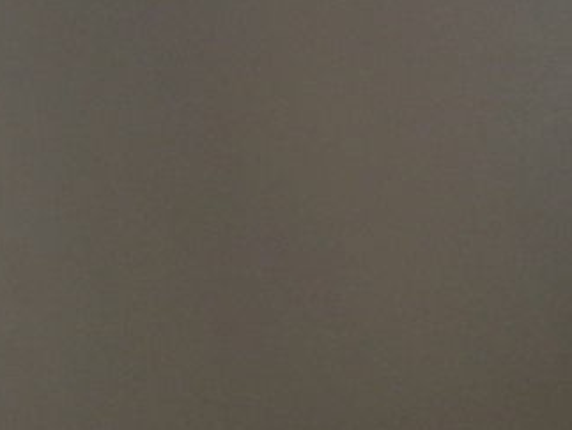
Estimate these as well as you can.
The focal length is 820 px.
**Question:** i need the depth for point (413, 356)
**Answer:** About 0.378 m

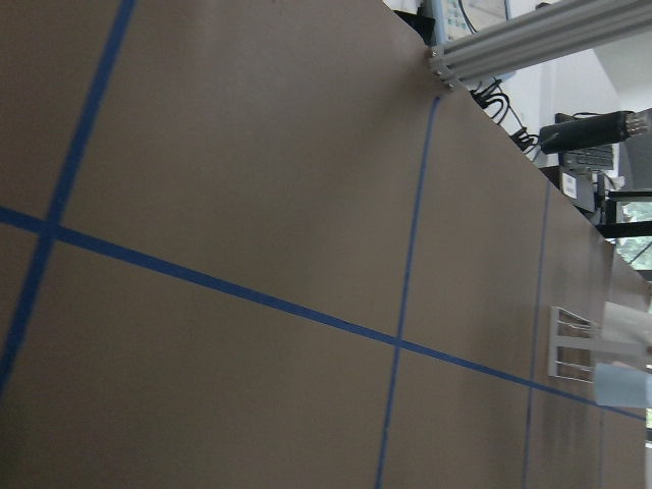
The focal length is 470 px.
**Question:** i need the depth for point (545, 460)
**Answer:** About 0.711 m

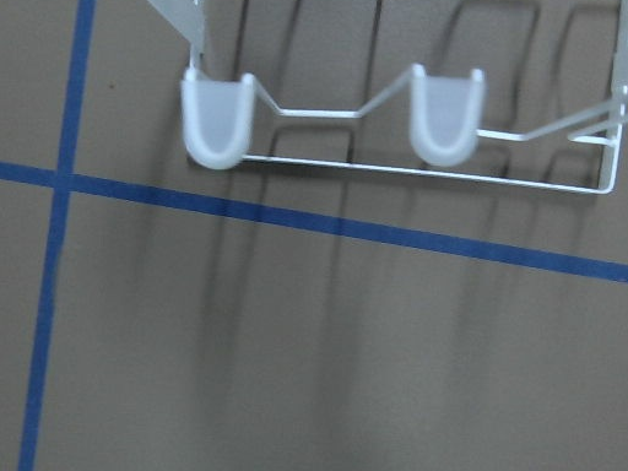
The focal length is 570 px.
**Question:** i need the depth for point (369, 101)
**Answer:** About 0.312 m

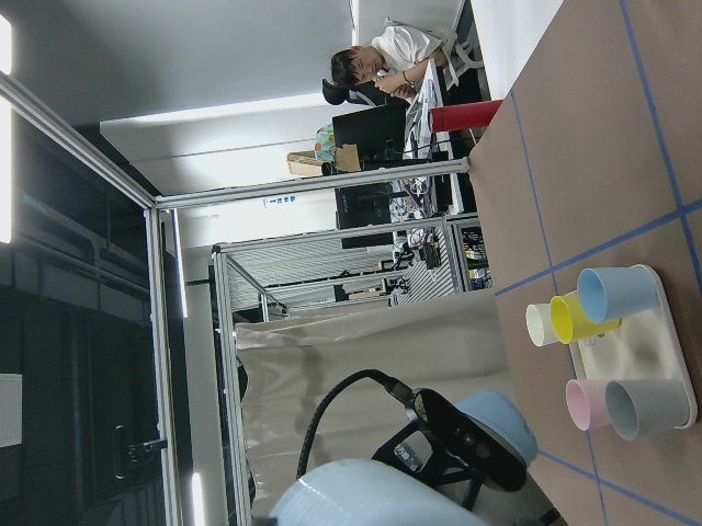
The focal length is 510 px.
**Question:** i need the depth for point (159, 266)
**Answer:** About 1.399 m

